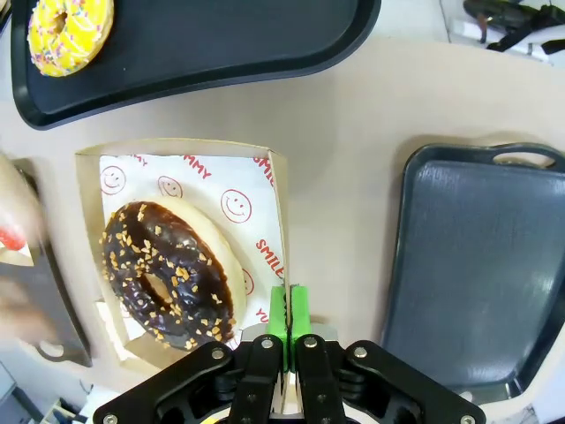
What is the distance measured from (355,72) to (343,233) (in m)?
0.157

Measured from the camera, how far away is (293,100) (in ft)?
0.919

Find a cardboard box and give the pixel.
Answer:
[266, 189]

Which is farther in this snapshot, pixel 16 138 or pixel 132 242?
pixel 16 138

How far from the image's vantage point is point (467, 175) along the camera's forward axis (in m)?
0.290

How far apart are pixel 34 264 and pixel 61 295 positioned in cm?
7.6

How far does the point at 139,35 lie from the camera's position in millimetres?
268

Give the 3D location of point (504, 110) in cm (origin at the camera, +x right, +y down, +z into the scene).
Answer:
(20.9, -10.4, 24.6)

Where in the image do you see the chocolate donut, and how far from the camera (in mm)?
[166, 275], 147 mm

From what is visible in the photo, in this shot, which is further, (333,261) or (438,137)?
(333,261)

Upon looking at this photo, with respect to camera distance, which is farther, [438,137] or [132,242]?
[438,137]

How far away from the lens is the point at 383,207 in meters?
0.304

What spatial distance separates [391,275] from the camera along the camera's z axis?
0.323 m

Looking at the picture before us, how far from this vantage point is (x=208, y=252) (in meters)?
0.139

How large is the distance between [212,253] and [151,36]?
26.0cm

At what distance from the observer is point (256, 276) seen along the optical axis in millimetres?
155

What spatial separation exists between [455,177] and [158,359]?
12.08 inches

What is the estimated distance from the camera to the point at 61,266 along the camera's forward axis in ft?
1.384

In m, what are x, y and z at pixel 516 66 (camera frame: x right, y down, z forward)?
(0.220, -0.146, 0.227)
